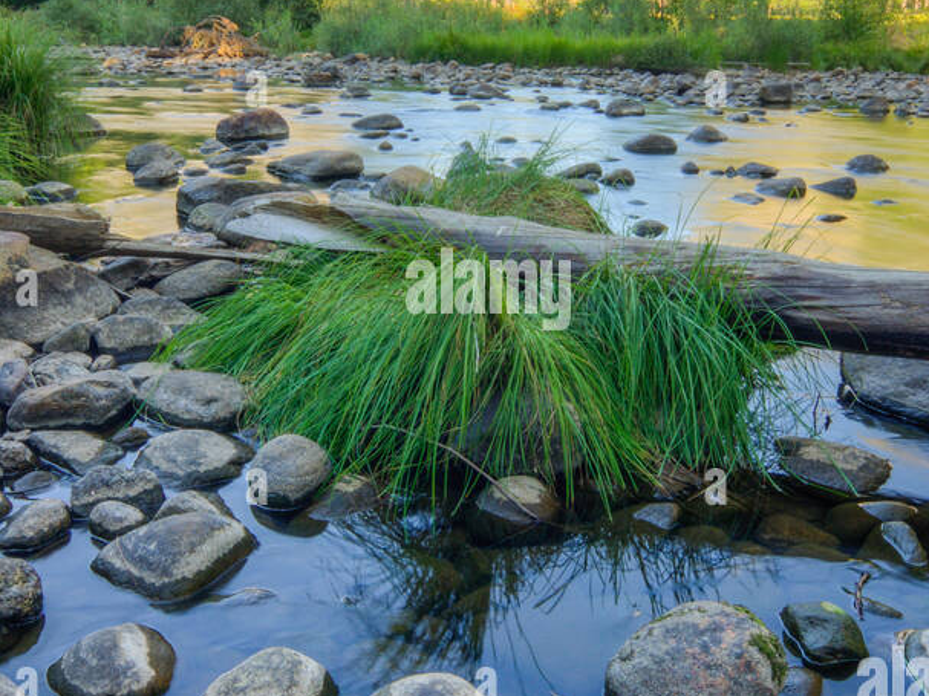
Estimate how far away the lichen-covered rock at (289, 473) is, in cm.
345.5
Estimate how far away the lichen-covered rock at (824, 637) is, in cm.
270.9
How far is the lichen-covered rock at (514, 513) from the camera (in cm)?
347.7
